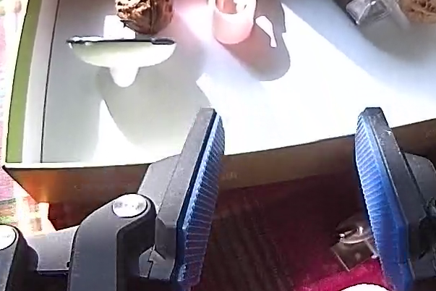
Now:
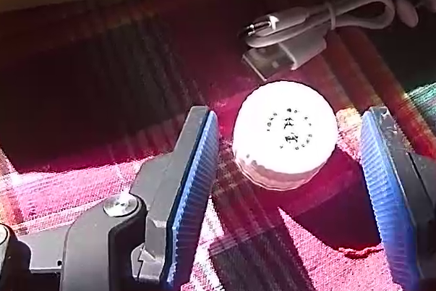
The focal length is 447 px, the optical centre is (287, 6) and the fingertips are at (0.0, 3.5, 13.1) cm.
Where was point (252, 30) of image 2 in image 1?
[340, 233]
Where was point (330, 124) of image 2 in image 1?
out of view
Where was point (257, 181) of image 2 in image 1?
out of view
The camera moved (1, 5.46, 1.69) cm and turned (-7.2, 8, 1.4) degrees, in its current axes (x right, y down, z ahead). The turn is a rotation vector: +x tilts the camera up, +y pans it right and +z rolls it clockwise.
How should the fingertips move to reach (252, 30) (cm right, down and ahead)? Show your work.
In image 1: (340, 233)
Lens distortion: too large to triangulate
Estimated depth ≈ 13.8 cm
Right of the camera = (x − centre x) × depth ÷ focal length = (252 − 287) × 13.8 ÷ 447 = -1.1 cm
Down from the camera = (y − centre y) × depth ÷ focal length = (30 − 6) × 13.8 ÷ 447 = 0.7 cm
Offset = (right, down, depth) − fingertips = (-1.1, 0.7, 13.8) − (0.0, 3.5, 13.1) = (-1.1, -2.8, 0.7) cm
Between the fingers? no
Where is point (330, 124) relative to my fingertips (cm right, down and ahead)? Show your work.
In image 1: out of view, so can't triangulate
Estimated depth ≈ 11.5 cm
Right of the camera = (x − centre x) × depth ÷ focal length = (330 − 287) × 11.5 ÷ 447 = 1.1 cm
Down from the camera = (y − centre y) × depth ÷ focal length = (124 − 6) × 11.5 ÷ 447 = 3.0 cm
Offset = (right, down, depth) − fingertips = (1.1, 3.0, 11.5) − (0.0, 3.5, 13.1) = (1.1, -0.5, -1.6) cm
Between the fingers? yes
